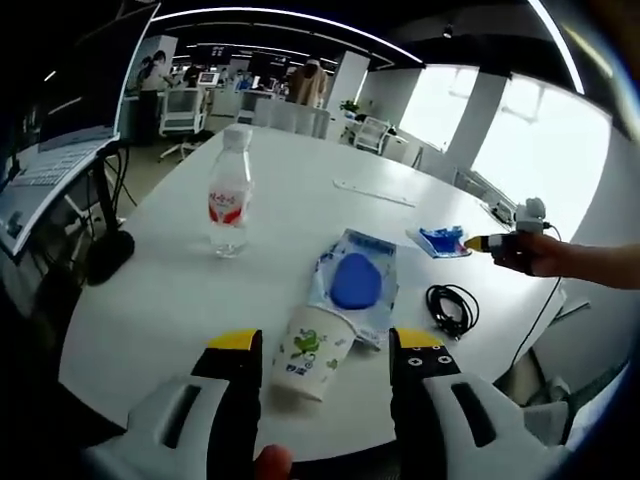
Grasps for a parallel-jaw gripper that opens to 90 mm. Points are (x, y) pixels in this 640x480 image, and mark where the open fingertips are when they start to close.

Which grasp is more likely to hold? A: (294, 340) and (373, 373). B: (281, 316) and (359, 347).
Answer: B

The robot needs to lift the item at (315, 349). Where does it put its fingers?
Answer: [[268, 341], [349, 371]]

